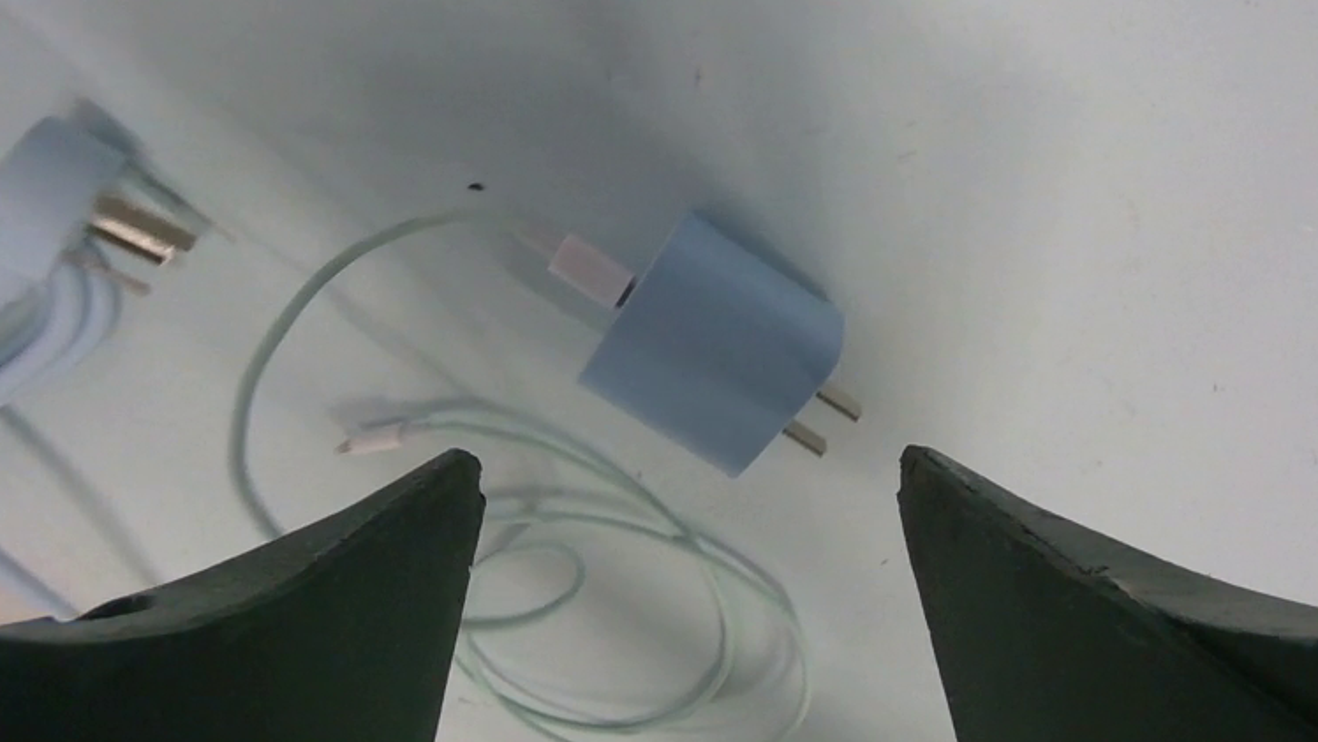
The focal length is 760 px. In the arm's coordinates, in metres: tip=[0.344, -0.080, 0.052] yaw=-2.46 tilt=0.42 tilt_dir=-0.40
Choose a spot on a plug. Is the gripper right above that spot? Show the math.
Plug: pixel (714, 362)
Where the gripper would land: (707, 411)
Gap right in the image: about 0.001 m
Gap up in the image: about 0.012 m
Image right, in the arm's axes = (cos(yaw), sin(yaw)) = (cos(-2.46), sin(-2.46)) = (-0.777, -0.630)
Image up, in the arm's axes = (-sin(yaw), cos(yaw)) = (0.630, -0.777)
Move = gap right * image right + gap up * image up = 0.001 * (-0.777, -0.630) + 0.012 * (0.630, -0.777) = (0.007, -0.010) m
Target = tip + move = (0.344, -0.080) + (0.007, -0.010) = (0.351, -0.090) m
Length of the move = sqrt(0.007^2 + (-0.010)^2) = 0.012 m
Lined up (within 0.02 m)? 0.012 < 0.02, so yes
